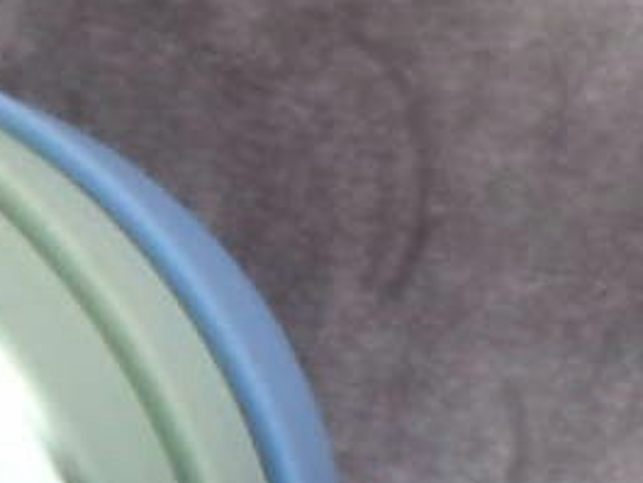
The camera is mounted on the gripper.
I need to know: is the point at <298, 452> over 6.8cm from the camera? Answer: yes
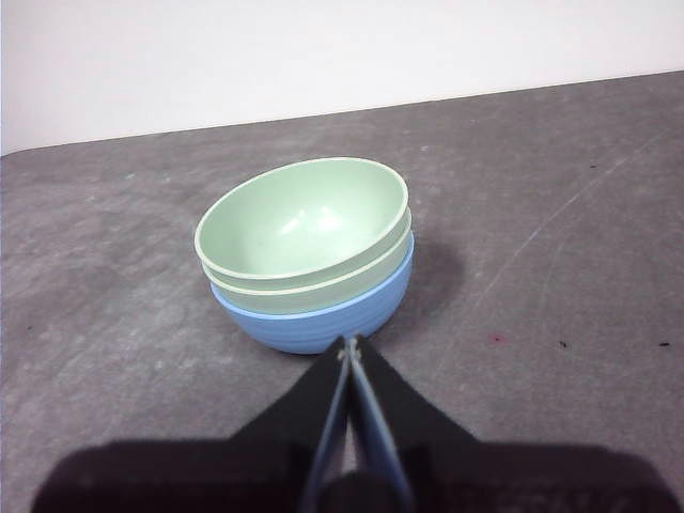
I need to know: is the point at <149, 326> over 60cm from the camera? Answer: no
